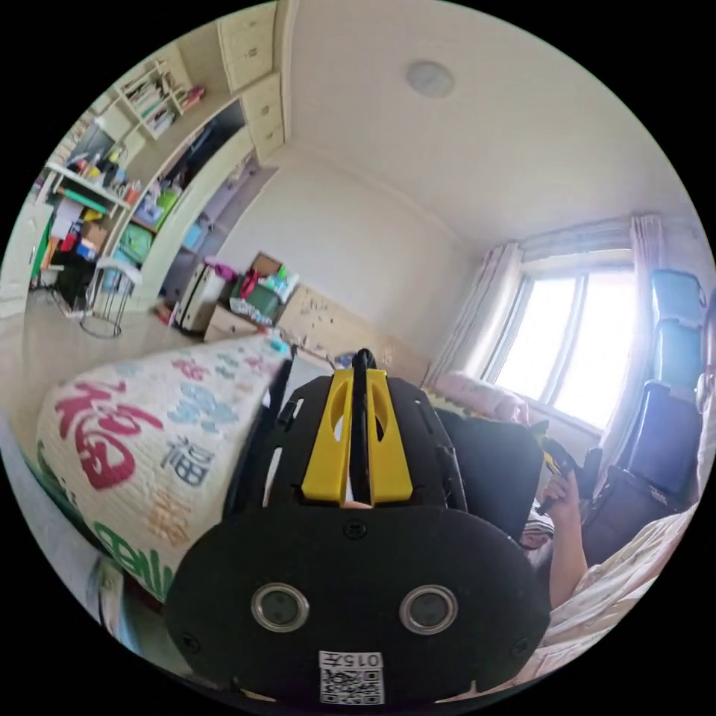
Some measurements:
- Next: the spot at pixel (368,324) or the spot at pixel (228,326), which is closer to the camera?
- the spot at pixel (228,326)
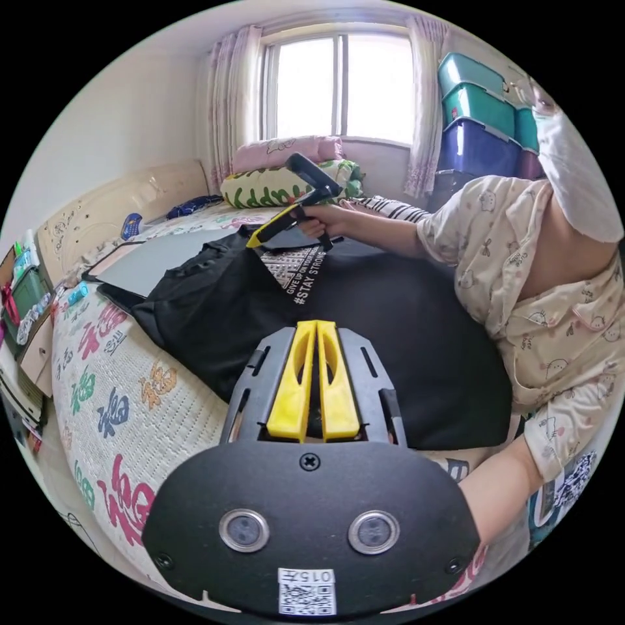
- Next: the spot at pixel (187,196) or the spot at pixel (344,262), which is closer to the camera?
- the spot at pixel (344,262)
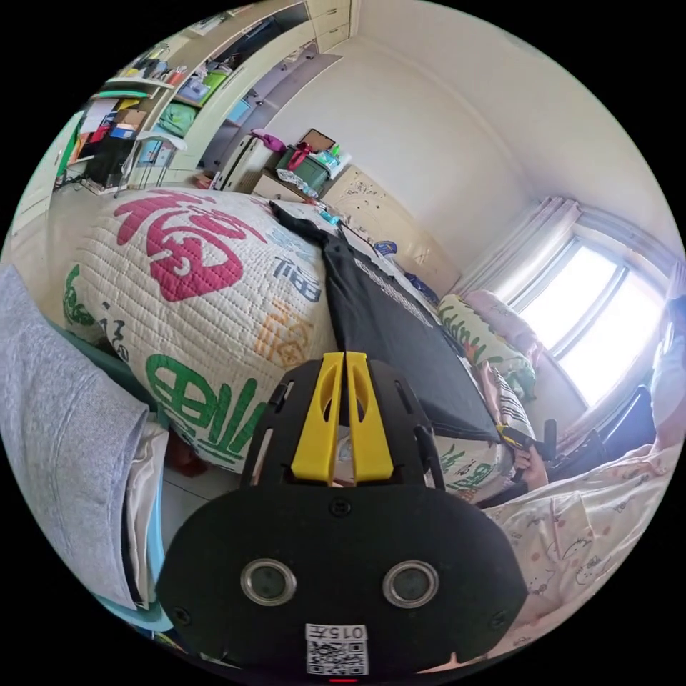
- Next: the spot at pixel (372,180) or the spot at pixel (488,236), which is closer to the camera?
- the spot at pixel (372,180)
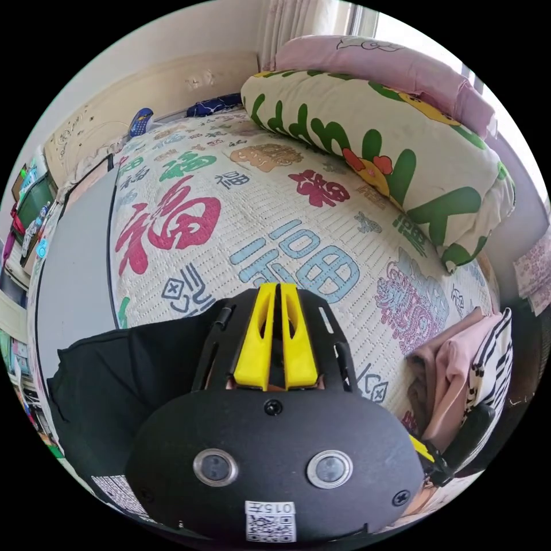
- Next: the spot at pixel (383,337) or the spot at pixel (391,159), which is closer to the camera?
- the spot at pixel (383,337)
